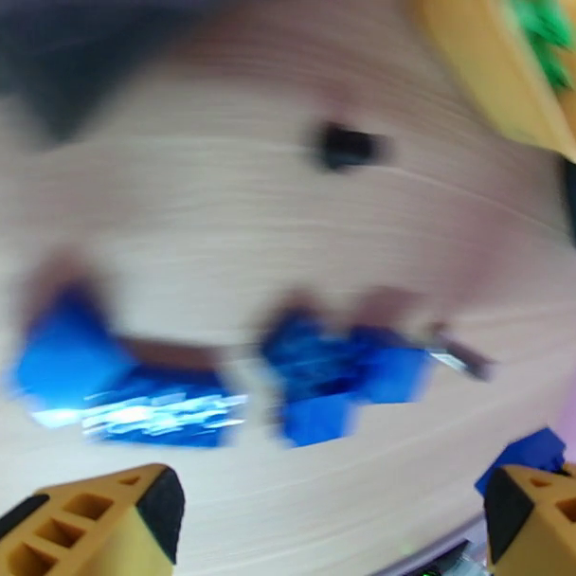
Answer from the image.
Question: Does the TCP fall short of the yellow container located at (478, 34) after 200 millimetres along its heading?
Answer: Nope.

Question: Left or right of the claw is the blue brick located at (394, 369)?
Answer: Right.

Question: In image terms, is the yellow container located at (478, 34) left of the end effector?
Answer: Nope.

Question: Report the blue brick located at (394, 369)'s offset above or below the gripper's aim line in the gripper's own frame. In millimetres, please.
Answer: 38 millimetres down.

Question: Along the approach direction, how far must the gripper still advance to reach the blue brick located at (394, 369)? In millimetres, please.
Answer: ~100 millimetres.

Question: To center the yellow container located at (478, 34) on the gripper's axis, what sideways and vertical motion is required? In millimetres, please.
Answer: 66 millimetres to the right; 125 millimetres up.

